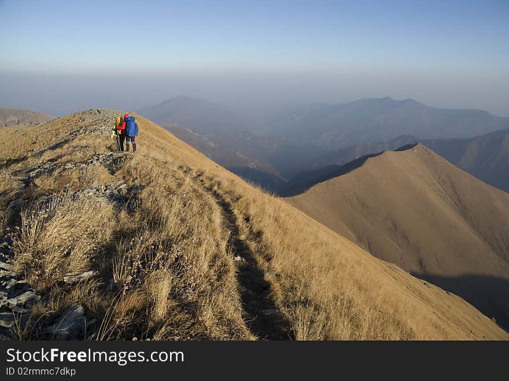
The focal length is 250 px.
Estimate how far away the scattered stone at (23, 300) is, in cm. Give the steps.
Edges: (8, 307), (37, 295)
Real span ~ 32.2 cm
Span in the image = sqrt((37 - 8)**2 + (307 - 295)**2) = 31 px
Depth = focal length * real span / span in the image = 250 * 32.2 / 31 = 259.7 cm
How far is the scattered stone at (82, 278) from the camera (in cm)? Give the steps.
Edges: (63, 281), (96, 273)
Real span ~ 39.8 cm
Span in the image = sqrt((96 - 63)**2 + (281 - 273)**2) = 34 px
Depth = focal length * real span / span in the image = 250 * 39.8 / 34 = 292.6 cm
